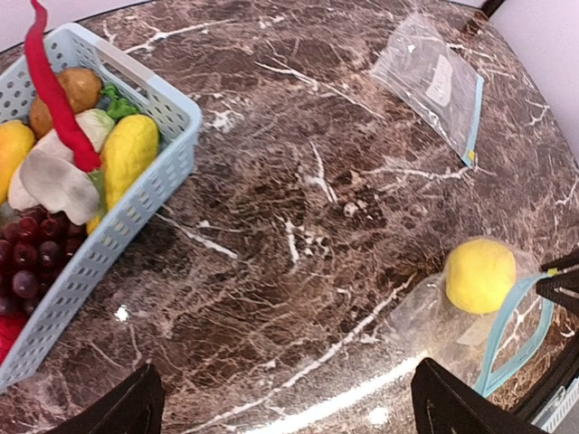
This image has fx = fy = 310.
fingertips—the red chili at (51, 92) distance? 27.6 centimetres
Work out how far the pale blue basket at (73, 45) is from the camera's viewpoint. 23.5 centimetres
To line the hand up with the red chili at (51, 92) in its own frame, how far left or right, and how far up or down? Left: 19.9 centimetres and up: 10.4 centimetres
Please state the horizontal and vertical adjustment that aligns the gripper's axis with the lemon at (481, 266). Right: 18.2 centimetres and down: 5.3 centimetres
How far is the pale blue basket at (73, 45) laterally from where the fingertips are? Left: 21.8 centimetres
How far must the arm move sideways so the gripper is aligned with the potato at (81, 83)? Left: 19.7 centimetres
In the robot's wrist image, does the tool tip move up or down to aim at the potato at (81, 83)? Up
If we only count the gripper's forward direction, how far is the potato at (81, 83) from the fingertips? 20.6 centimetres
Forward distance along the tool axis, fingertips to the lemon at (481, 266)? 14.4 centimetres
